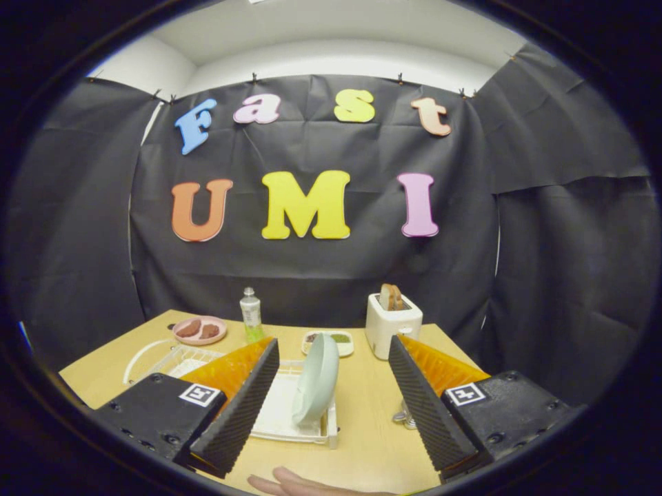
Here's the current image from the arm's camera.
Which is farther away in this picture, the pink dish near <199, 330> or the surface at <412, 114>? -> surface at <412, 114>
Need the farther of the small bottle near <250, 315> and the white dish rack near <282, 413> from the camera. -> small bottle
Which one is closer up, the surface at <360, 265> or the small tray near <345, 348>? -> small tray near <345, 348>
